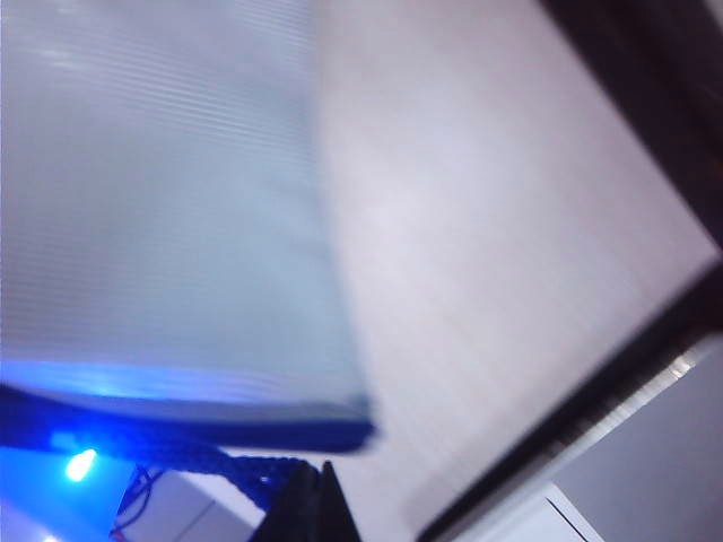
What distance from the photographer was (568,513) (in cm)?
30.6

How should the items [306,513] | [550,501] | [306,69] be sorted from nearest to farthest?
1. [306,513]
2. [306,69]
3. [550,501]

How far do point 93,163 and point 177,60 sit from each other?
0.208 feet

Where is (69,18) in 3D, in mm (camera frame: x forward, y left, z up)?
(238, 138, 116)

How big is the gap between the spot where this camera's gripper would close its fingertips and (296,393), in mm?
184

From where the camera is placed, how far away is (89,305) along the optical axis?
238mm

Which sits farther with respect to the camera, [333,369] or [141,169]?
[333,369]

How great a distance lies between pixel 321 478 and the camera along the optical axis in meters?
0.09

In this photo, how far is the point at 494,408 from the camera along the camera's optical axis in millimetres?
312

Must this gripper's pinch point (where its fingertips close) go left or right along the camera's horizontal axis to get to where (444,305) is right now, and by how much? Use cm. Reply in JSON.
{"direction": "right", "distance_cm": 5.3}

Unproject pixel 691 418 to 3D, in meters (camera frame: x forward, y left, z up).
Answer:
(0.301, -0.189, -0.087)

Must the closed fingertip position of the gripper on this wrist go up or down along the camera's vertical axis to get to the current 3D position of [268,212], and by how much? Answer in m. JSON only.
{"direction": "up", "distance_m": 0.067}

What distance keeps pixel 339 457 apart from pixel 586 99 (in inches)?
9.66

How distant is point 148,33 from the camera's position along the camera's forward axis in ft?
0.80

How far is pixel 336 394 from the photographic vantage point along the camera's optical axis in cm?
28.9

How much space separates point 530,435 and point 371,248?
15.3cm

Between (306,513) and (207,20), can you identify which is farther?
(207,20)

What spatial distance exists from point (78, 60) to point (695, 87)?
291mm

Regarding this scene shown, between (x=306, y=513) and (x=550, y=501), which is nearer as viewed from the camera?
(x=306, y=513)

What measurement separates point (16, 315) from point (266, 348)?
112 mm

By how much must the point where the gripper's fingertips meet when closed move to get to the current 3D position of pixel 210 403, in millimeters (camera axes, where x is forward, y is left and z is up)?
(156, 68, -29)

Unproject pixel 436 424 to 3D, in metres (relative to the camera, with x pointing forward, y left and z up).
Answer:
(0.309, -0.041, -0.093)

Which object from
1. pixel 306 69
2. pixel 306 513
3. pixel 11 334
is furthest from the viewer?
pixel 306 69

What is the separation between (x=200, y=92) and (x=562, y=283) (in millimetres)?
222

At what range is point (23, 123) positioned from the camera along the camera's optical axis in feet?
0.78

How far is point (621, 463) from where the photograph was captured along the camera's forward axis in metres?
0.30

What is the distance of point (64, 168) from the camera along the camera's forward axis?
0.791ft
